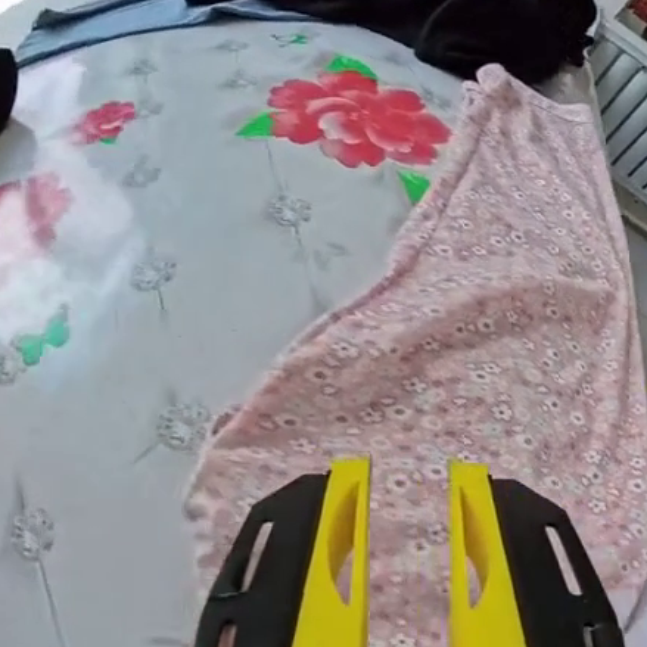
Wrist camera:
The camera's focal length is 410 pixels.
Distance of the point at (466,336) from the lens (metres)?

0.264 metres

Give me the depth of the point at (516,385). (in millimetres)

254 millimetres

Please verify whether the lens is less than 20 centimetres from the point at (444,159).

No

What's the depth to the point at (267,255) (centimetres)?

29.9 centimetres

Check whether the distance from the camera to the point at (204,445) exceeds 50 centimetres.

No

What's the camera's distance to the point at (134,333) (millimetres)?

251 millimetres

